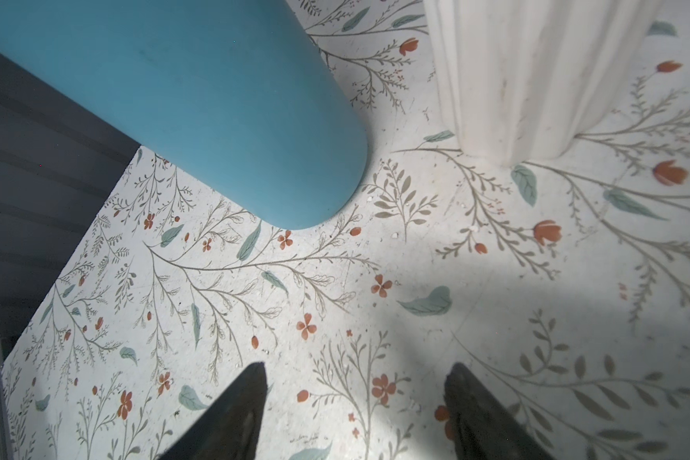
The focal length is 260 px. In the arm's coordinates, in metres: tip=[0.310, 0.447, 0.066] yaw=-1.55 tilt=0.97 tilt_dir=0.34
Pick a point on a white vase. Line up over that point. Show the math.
White vase: pixel (532, 61)
Spot straight below the gripper: (394, 371)
Gap right in the image ≈ 0.077 m
Gap up in the image ≈ 0.093 m
Image right, in the arm's axes = (cos(yaw), sin(yaw)) = (cos(-1.55), sin(-1.55)) = (0.021, -1.000)
Image up, in the arm's axes = (-sin(yaw), cos(yaw)) = (1.000, 0.021)
Move = gap right × image right + gap up × image up = 0.077 × (0.021, -1.000) + 0.093 × (1.000, 0.021) = (0.095, -0.075) m
Goal = tip + move = (0.310, 0.447) + (0.095, -0.075) = (0.405, 0.372) m
Length of the move = √(0.095² + (-0.075)²) = 0.121 m
Lined up already (within 0.02 m)? 0.121 ≥ 0.02, so no
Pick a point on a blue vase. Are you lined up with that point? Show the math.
Blue vase: pixel (210, 78)
Spot straight below the gripper: (394, 371)
Gap right in the image ≈ -0.027 m
Gap up in the image ≈ 0.090 m
Image right, in the arm's axes = (cos(yaw), sin(yaw)) = (cos(-1.55), sin(-1.55)) = (0.021, -1.000)
Image up, in the arm's axes = (-sin(yaw), cos(yaw)) = (1.000, 0.021)
Move = gap right × image right + gap up × image up = -0.027 × (0.021, -1.000) + 0.090 × (1.000, 0.021) = (0.089, 0.029) m
Goal = tip + move = (0.310, 0.447) + (0.089, 0.029) = (0.399, 0.476) m
Length of the move = √(0.089² + 0.029²) = 0.094 m
Lined up (within 0.02 m)? 0.094 ≥ 0.02, so no
